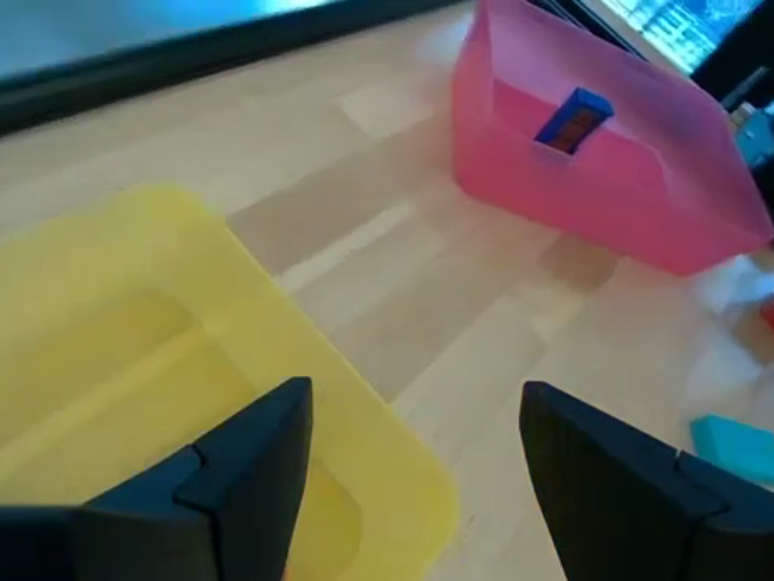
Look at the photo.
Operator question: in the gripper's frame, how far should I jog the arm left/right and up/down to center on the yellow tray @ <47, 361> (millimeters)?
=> Left by 150 millimeters, then down by 48 millimeters.
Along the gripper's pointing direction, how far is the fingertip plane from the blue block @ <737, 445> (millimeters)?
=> 209 millimeters.
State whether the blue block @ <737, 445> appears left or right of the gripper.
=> Right.
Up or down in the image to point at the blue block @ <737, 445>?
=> Down.
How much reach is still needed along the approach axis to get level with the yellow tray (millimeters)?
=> 119 millimeters.
